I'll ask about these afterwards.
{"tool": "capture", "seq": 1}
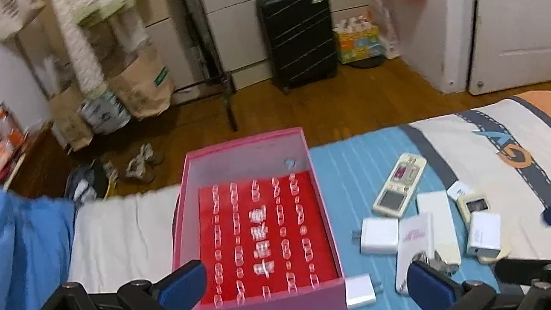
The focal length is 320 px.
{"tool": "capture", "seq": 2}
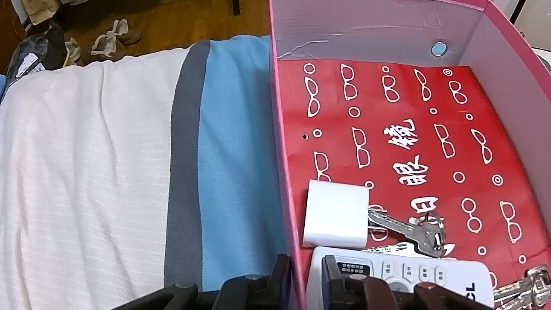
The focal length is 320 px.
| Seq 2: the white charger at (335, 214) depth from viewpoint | 8.1 inches |
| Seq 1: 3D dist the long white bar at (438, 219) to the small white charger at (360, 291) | 6.8 inches |
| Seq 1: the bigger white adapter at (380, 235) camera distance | 18.2 inches |
